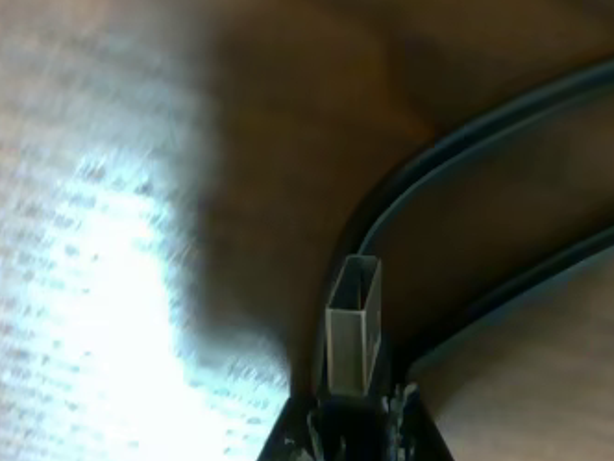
Please verify whether the lens is less than 4 centimeters from the surface at (x=431, y=343).
(1) Yes (2) No
(2)
Depth to the surface at (x=439, y=106), please.
(1) 4 centimeters (2) 8 centimeters (3) 2 centimeters (4) 14 centimeters
(2)
the camera and the surface at (x=357, y=117) less than 6 centimeters apart?
(1) Yes (2) No
(2)
What's the camera depth reading for the surface at (x=381, y=112)?
(1) 4 centimeters (2) 8 centimeters
(2)
Distance of the surface at (x=198, y=354) from the lens?
(1) 9 centimeters (2) 5 centimeters (3) 2 centimeters
(1)
How far is the surface at (x=198, y=354) from the surface at (x=381, y=112)?
(1) 5 centimeters (2) 22 centimeters (3) 10 centimeters (4) 48 centimeters
(1)
What's the depth to the surface at (x=330, y=256)?
(1) 2 centimeters (2) 9 centimeters (3) 1 centimeter (4) 4 centimeters
(2)
